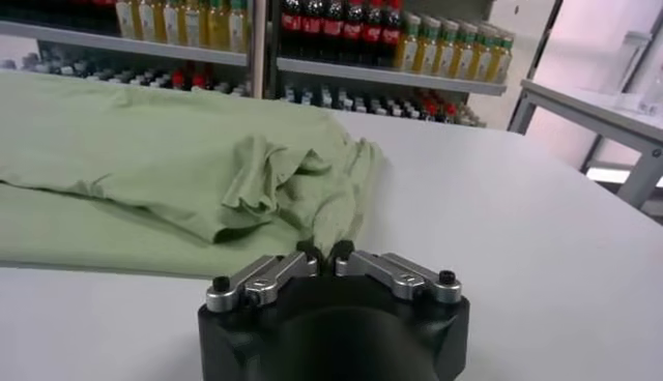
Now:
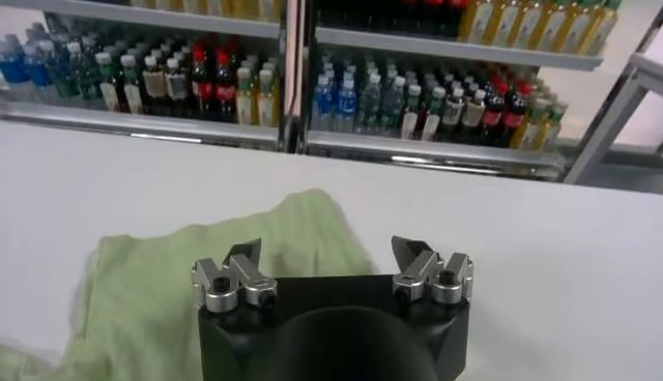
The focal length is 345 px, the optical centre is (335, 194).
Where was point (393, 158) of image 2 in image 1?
hidden
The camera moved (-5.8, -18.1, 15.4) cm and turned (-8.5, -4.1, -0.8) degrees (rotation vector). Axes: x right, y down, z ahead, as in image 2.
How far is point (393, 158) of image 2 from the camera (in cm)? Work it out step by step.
In image 1: hidden, so can't triangulate
Depth by eye ≈ 113.7 cm
